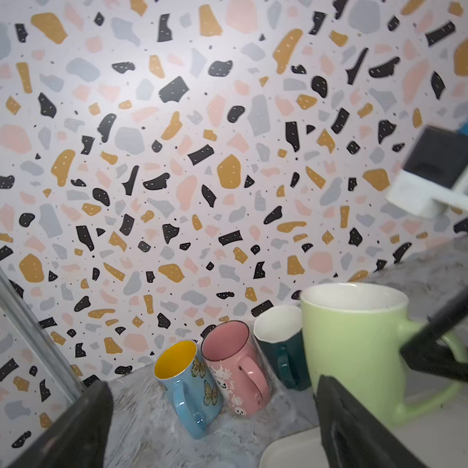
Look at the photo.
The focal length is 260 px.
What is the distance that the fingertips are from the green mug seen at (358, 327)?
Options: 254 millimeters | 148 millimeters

148 millimeters

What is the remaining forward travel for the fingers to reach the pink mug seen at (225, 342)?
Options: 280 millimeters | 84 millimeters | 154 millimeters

280 millimeters

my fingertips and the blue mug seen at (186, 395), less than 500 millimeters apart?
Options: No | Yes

Yes

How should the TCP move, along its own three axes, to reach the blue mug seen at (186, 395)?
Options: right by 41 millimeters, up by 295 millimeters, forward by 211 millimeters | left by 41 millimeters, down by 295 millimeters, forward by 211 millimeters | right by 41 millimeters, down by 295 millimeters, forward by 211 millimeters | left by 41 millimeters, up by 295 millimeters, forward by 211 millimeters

left by 41 millimeters, down by 295 millimeters, forward by 211 millimeters

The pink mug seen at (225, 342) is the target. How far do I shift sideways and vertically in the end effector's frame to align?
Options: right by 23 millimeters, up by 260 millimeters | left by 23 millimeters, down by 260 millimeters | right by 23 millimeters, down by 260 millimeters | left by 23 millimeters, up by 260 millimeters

right by 23 millimeters, down by 260 millimeters

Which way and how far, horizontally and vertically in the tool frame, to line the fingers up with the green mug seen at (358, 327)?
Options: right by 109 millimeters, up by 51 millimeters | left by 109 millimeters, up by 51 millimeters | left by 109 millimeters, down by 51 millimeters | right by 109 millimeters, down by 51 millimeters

right by 109 millimeters, down by 51 millimeters

